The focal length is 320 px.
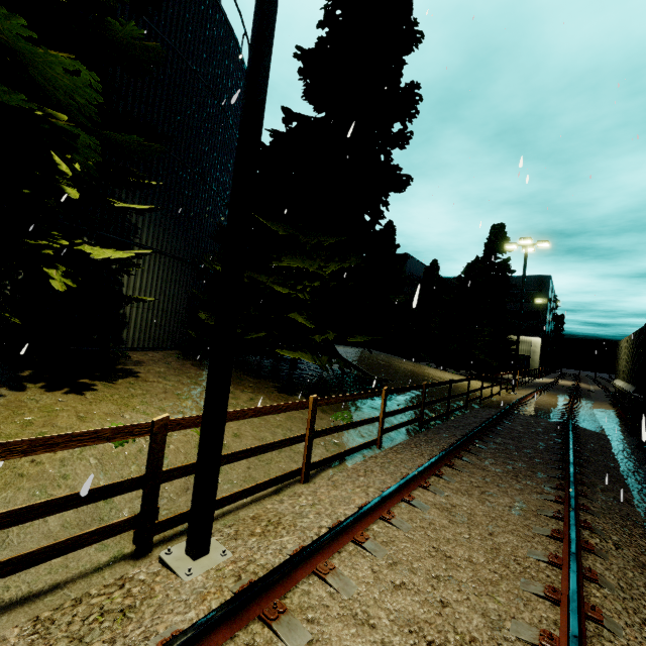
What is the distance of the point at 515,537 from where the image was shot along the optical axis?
13.7 ft

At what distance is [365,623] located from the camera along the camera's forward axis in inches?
105

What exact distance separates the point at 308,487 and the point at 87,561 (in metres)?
2.88

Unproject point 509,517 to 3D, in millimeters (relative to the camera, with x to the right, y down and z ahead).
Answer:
(2712, 2829, 4703)

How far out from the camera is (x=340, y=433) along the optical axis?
7.39m

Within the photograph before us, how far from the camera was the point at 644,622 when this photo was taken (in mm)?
3062

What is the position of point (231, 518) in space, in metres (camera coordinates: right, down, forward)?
(-1.18, 2.52, 4.16)

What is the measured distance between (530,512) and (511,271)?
30150 millimetres

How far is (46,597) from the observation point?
2.75m

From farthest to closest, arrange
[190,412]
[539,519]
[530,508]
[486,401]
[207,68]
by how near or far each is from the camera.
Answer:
[486,401], [207,68], [190,412], [530,508], [539,519]

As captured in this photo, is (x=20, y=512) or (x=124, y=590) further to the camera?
(x=124, y=590)

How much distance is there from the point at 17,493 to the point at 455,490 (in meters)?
5.95

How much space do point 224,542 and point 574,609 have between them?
334 cm

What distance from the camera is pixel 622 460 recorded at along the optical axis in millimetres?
8594

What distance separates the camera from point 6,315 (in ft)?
12.8

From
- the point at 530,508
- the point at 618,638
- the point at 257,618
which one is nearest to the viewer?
the point at 257,618

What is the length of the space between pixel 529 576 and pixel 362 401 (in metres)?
6.47

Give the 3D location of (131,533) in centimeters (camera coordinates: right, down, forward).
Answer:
(-217, 238, 366)

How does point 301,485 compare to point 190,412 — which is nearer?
point 301,485

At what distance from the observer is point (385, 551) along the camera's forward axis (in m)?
3.60

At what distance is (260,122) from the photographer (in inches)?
134

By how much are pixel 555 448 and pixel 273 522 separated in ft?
27.4

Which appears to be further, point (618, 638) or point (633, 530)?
point (633, 530)
